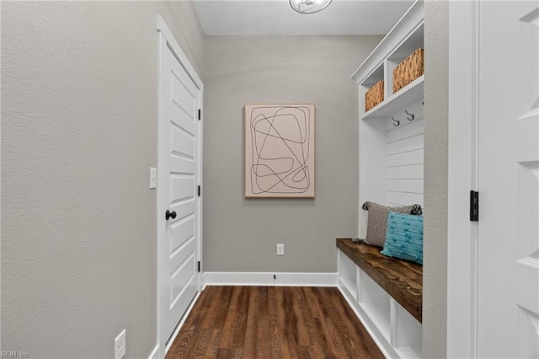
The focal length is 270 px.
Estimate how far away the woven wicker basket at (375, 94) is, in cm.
267.6
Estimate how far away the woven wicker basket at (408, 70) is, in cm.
202.5
